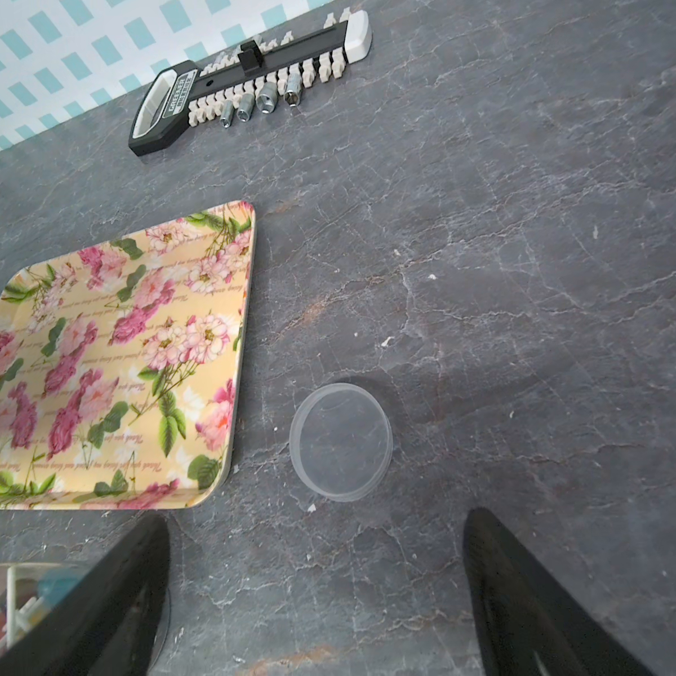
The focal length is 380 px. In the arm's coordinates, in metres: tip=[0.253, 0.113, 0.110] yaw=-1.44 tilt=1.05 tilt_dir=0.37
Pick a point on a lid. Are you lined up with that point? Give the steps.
Lid: at (341, 430)
Where the gripper would land if lowered vertically: (397, 556)
Offset right in the image ≈ -0.023 m
Offset up in the image ≈ 0.055 m
Image right, in the arm's axes = (cos(yaw), sin(yaw)) = (cos(-1.44), sin(-1.44)) = (0.130, -0.991)
Image up, in the arm's axes = (-sin(yaw), cos(yaw)) = (0.991, 0.130)
Move = offset right × image right + offset up × image up = -0.023 × (0.130, -0.991) + 0.055 × (0.991, 0.130) = (0.052, 0.030) m
Goal = tip + move = (0.253, 0.113) + (0.052, 0.030) = (0.305, 0.143) m
Length of the move = √(0.052² + 0.030²) = 0.060 m
Lined up (within 0.02 m)? 0.060 ≥ 0.02, so no
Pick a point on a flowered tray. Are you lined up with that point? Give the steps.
Flowered tray: at (89, 418)
Where the gripper would land if lowered vertically: (397, 556)
Offset right in the image ≈ -0.216 m
Offset up in the image ≈ 0.083 m
Image right, in the arm's axes = (cos(yaw), sin(yaw)) = (cos(-1.44), sin(-1.44)) = (0.130, -0.991)
Image up, in the arm's axes = (-sin(yaw), cos(yaw)) = (0.991, 0.130)
Move = offset right × image right + offset up × image up = -0.216 × (0.130, -0.991) + 0.083 × (0.991, 0.130) = (0.054, 0.225) m
Goal = tip + move = (0.253, 0.113) + (0.054, 0.225) = (0.307, 0.338) m
Length of the move = √(0.054² + 0.225²) = 0.231 m
Lined up (within 0.02 m)? 0.231 ≥ 0.02, so no
